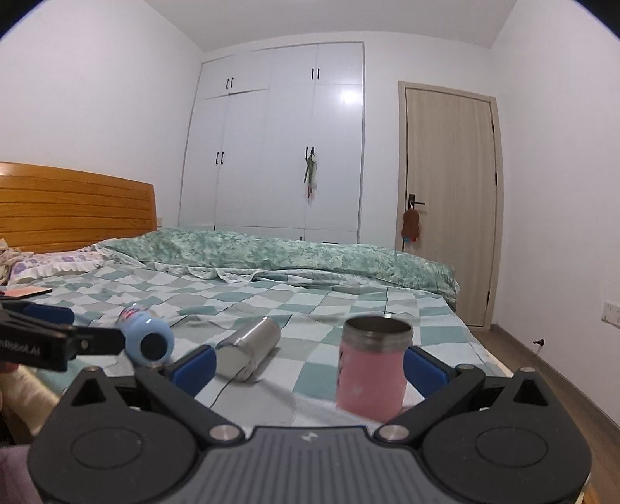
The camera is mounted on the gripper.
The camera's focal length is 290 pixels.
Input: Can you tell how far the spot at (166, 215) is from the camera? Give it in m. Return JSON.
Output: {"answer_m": 2.427}
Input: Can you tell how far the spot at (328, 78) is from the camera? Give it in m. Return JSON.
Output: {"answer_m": 2.133}
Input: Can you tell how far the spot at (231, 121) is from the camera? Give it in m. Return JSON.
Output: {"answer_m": 2.376}
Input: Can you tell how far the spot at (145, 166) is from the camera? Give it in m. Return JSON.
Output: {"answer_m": 2.049}
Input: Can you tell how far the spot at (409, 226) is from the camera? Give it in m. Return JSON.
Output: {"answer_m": 2.154}
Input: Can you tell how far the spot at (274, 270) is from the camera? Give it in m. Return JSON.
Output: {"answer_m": 1.149}
